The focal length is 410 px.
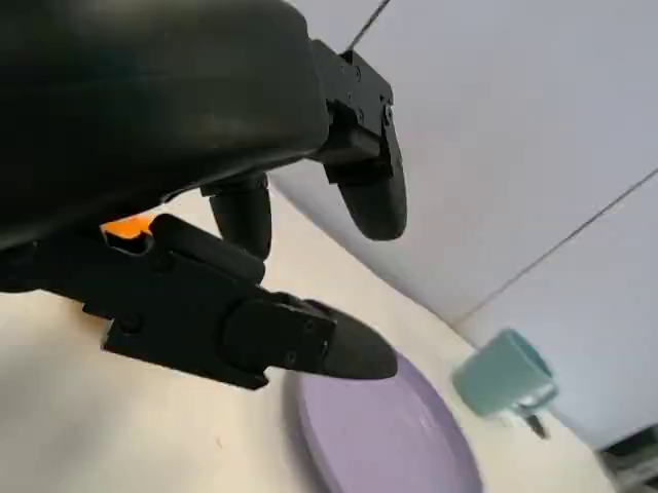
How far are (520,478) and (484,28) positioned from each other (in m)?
0.557

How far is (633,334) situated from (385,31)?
56.3 cm

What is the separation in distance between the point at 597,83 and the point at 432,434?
436 mm

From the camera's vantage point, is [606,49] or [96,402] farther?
[606,49]

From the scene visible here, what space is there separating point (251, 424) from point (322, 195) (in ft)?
1.312

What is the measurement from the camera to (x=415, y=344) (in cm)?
53.8

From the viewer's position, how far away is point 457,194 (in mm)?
564

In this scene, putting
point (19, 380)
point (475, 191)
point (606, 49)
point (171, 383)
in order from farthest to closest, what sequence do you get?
1. point (475, 191)
2. point (606, 49)
3. point (171, 383)
4. point (19, 380)

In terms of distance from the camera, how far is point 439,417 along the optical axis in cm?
39.9

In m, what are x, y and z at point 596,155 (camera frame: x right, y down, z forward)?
(0.326, -0.116, 0.499)

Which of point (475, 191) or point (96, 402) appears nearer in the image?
point (96, 402)

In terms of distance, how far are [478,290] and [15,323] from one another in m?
0.570

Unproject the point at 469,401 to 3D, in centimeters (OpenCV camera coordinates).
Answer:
(17.0, 19.4, 50.7)

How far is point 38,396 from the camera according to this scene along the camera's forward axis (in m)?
0.190

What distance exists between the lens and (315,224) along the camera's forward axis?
2.076 feet

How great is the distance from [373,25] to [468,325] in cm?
46.6

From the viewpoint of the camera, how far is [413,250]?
0.619 meters

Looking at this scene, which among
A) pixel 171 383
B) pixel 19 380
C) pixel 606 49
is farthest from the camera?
pixel 606 49

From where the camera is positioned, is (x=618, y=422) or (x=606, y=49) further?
(x=618, y=422)

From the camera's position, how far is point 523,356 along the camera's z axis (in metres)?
0.464

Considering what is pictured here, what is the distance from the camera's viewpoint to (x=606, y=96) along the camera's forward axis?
468mm

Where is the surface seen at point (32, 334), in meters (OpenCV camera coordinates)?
(-0.157, 0.045, 0.208)

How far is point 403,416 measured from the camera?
38.2cm
